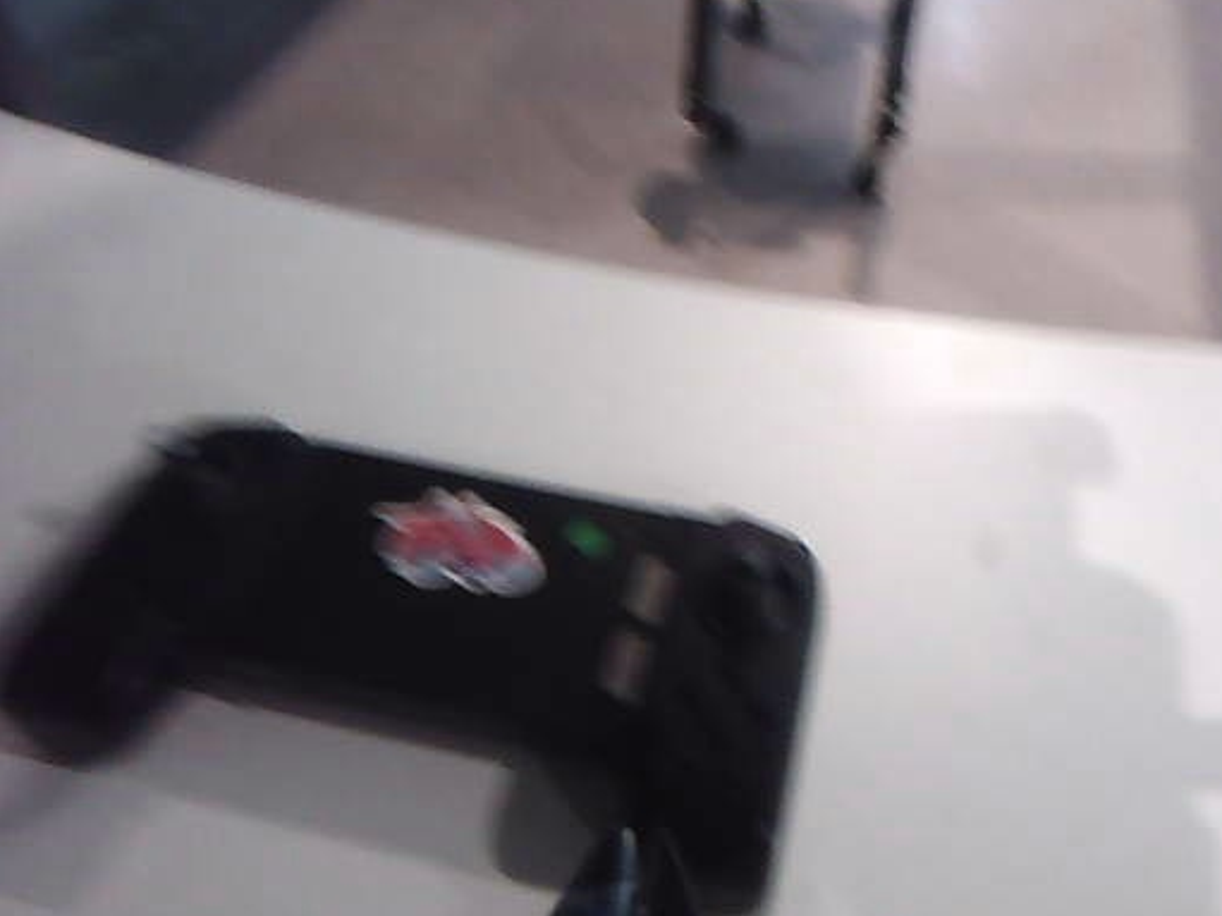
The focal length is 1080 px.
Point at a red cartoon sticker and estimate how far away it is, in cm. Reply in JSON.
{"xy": [443, 539], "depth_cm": 33.1}
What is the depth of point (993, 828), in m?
0.30
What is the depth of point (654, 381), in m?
0.41
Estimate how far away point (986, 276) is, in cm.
152.8
